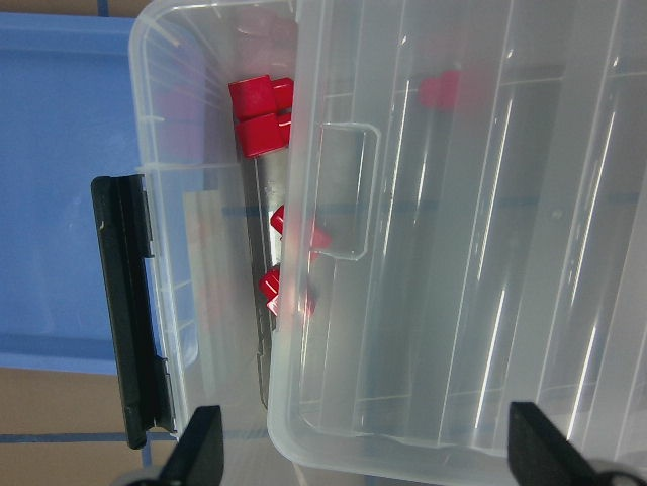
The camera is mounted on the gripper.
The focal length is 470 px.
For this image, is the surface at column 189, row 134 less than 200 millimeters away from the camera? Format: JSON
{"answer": false}
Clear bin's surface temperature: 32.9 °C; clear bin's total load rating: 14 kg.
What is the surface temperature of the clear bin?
32.9 °C
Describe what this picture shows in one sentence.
A clear plastic bin with a dark latch holds several red objects and is partly covered by a clear lid, with something flat and blue beside it and the dark tips of a gripper at the bottom edge.
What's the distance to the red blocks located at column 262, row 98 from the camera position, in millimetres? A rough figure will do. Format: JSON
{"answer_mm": 410}
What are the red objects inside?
A clear plastic bin
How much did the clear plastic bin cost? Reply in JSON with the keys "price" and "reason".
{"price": null, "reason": "The photo doesn't show what the bin cost."}
